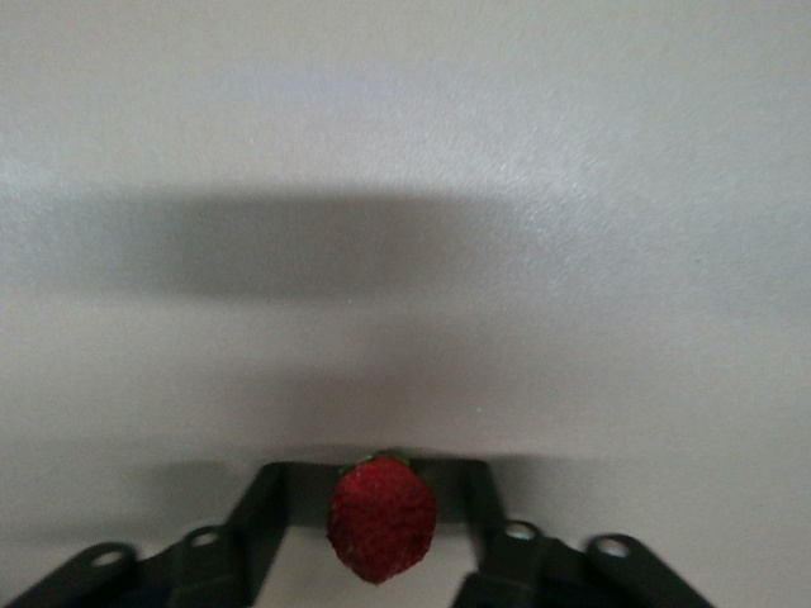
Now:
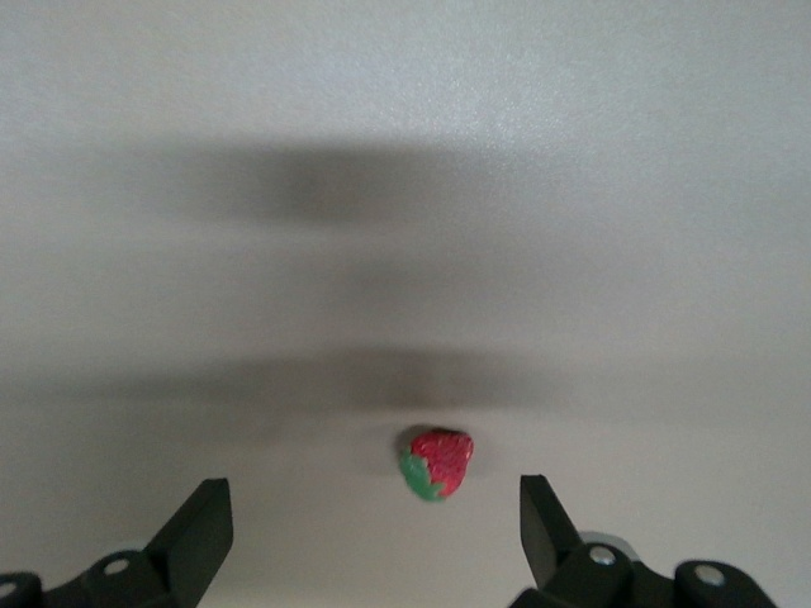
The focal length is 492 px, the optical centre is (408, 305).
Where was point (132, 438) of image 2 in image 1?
out of view
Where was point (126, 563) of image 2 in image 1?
on the gripper
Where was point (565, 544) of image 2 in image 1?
on the gripper
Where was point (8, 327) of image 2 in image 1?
out of view
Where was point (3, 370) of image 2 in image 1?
out of view
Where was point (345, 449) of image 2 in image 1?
out of view
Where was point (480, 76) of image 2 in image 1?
[744, 382]
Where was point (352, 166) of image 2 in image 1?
[564, 488]
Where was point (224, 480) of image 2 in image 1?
on the gripper
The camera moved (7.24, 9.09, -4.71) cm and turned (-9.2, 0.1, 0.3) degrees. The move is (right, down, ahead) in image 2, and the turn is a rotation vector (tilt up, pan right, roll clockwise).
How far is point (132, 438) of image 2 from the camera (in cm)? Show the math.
Match in image 1: out of view, so can't triangulate
Depth ≈ 25.0 cm
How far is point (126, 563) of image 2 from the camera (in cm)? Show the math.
Match in image 1: it moves with the camera, so can't triangulate
Depth ≈ 10.4 cm
